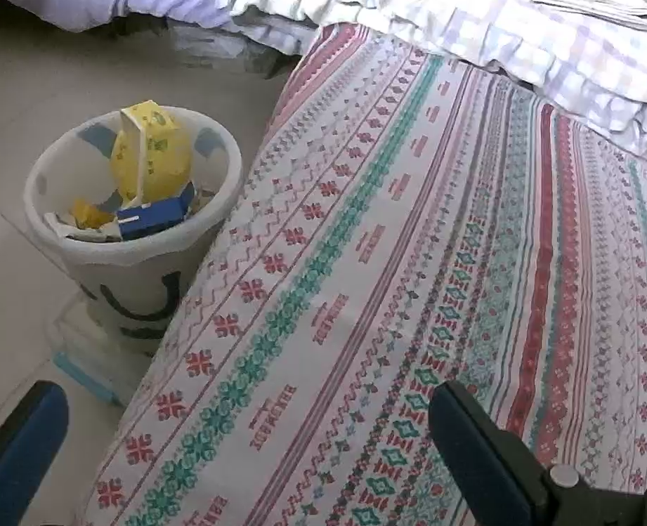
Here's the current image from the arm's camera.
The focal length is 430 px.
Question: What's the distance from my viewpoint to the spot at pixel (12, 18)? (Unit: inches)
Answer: about 46.4 in

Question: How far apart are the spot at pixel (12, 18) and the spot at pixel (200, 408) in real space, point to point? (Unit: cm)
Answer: about 182.8 cm

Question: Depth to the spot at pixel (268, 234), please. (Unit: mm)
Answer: about 289 mm

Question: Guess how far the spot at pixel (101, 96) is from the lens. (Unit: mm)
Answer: about 874 mm

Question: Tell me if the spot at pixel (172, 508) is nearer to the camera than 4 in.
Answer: no

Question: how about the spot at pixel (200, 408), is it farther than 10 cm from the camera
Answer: yes

